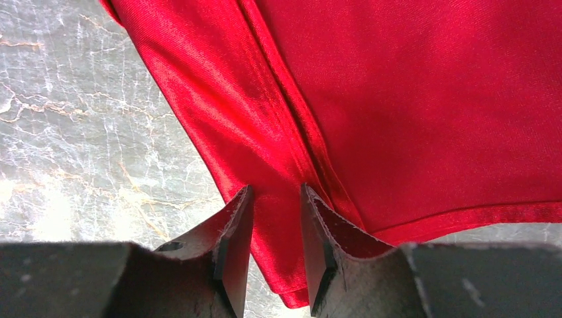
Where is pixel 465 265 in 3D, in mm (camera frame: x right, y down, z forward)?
(21, 12, 33)

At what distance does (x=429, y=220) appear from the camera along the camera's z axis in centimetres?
14.1

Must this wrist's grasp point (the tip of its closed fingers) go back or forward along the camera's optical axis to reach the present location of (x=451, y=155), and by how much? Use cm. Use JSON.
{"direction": "back", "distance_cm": 1.8}

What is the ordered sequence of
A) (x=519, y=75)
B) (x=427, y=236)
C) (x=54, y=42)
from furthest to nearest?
1. (x=54, y=42)
2. (x=427, y=236)
3. (x=519, y=75)

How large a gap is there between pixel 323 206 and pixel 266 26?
0.281 ft

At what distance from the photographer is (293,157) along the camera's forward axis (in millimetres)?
146

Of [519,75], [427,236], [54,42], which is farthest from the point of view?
[54,42]

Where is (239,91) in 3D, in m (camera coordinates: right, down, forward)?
(-0.020, -0.034, 0.141)

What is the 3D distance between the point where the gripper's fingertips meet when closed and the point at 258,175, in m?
0.014

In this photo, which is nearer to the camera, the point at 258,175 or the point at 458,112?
the point at 458,112

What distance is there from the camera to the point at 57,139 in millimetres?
190

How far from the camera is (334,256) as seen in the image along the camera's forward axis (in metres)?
0.067

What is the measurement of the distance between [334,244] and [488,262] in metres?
0.045

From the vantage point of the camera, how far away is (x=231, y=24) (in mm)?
136

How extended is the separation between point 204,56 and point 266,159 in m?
0.059

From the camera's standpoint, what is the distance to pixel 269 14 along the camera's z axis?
132 millimetres

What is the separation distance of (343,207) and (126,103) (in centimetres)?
13.8

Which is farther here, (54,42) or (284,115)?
(54,42)

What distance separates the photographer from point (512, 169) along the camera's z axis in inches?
4.99

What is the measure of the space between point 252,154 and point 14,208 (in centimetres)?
20.8

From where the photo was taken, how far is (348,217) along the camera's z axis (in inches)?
5.87

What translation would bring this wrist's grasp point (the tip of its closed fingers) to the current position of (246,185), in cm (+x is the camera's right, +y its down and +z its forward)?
(-1.7, -0.3, 0.7)

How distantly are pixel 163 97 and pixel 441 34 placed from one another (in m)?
0.141

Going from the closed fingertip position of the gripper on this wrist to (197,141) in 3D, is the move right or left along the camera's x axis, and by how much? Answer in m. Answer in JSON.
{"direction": "left", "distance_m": 0.043}

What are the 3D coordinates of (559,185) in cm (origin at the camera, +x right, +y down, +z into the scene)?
(12.2, 1.1, 12.4)

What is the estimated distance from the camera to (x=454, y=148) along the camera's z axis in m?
0.130

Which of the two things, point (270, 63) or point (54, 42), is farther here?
point (54, 42)
